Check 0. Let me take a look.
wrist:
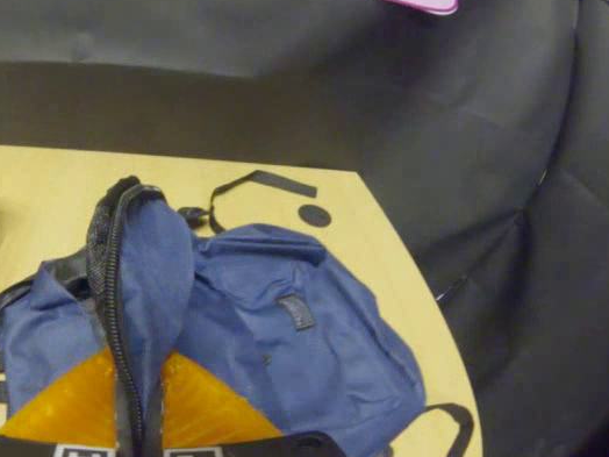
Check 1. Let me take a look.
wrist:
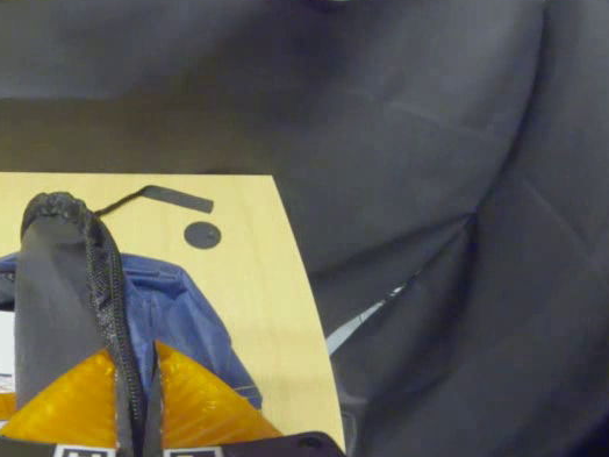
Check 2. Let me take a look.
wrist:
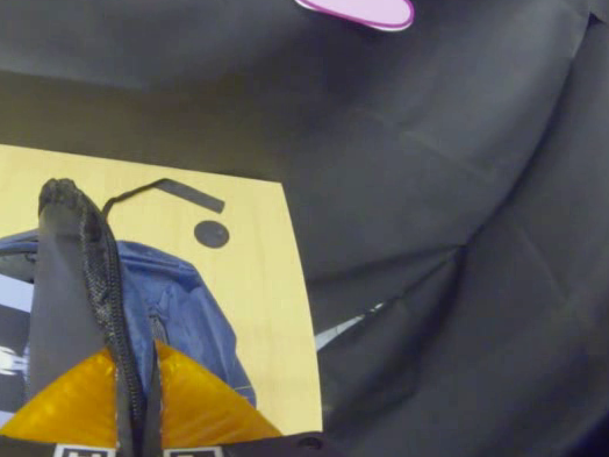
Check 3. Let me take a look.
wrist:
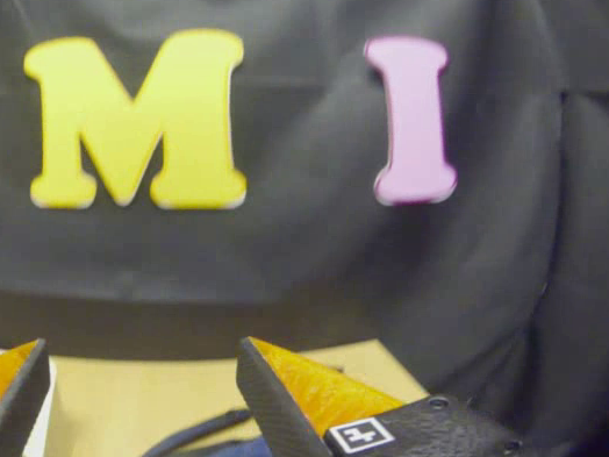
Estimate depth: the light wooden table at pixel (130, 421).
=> 49 centimetres
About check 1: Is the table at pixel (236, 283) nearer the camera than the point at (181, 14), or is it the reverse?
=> The point at (181, 14)
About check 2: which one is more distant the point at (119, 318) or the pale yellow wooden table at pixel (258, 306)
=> The pale yellow wooden table at pixel (258, 306)
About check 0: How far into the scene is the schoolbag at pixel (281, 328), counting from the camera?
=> 37 centimetres
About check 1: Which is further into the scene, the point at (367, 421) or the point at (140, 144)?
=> The point at (367, 421)
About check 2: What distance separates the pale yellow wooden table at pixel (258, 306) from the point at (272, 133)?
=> 29 centimetres
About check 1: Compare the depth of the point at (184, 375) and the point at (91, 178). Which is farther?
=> The point at (91, 178)
